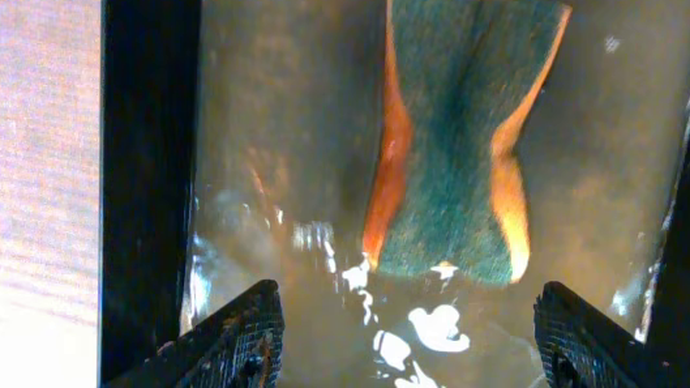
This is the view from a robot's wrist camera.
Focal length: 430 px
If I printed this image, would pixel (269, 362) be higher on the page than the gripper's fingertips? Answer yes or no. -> no
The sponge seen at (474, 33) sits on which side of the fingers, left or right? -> right
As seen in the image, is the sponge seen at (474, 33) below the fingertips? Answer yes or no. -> no
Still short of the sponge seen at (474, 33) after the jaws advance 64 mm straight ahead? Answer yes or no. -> no
